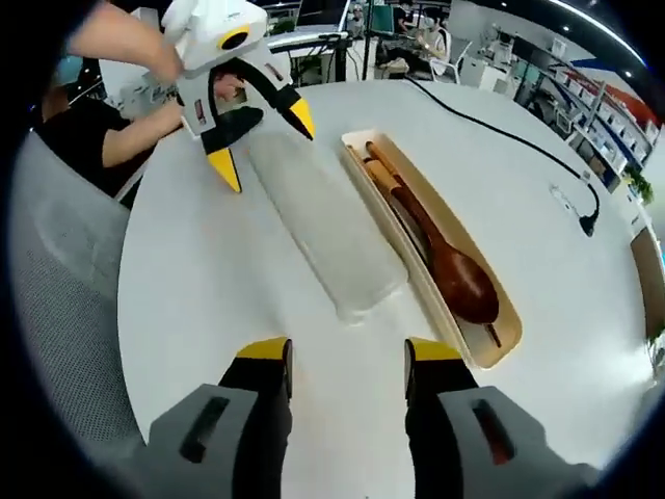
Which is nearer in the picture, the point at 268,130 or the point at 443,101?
the point at 268,130

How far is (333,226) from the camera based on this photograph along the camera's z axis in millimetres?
179

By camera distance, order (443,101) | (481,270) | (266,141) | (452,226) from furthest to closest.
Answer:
(443,101) → (266,141) → (452,226) → (481,270)

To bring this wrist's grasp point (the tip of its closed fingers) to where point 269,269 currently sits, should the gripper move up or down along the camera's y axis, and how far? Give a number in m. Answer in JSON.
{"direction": "up", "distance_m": 0.036}

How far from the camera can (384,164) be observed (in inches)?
8.20

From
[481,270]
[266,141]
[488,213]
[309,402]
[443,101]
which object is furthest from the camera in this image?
[443,101]

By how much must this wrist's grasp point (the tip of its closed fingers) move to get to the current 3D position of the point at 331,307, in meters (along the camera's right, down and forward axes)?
(-0.019, -0.013, 0.016)

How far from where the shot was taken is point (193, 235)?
0.567ft

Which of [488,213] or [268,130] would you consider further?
[268,130]

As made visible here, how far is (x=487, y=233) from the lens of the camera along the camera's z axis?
18.2 cm

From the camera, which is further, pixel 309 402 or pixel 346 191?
pixel 346 191

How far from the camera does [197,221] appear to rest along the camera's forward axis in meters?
0.181

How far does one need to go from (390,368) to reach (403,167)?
0.172 meters

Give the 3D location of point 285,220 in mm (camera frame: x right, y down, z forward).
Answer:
(-50, -20, 182)

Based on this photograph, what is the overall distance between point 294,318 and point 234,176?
0.453ft

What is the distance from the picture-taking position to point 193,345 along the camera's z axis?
0.121 meters

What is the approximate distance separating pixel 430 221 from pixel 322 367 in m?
0.136

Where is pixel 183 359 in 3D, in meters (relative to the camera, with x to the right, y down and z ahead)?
(-0.119, 0.086, 0.114)

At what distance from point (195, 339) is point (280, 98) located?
22.1cm

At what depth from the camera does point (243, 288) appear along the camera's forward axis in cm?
14.9

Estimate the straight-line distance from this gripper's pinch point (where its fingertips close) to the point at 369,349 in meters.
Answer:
0.014

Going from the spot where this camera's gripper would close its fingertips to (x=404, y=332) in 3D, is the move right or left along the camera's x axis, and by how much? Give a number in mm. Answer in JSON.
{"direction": "right", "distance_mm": 30}

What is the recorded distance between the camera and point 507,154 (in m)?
0.278

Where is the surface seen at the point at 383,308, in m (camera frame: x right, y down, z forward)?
(0.028, 0.044, 0.144)

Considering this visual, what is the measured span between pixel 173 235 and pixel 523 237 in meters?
0.371

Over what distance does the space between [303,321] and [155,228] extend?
7.88 inches

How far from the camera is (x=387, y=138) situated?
21.3cm
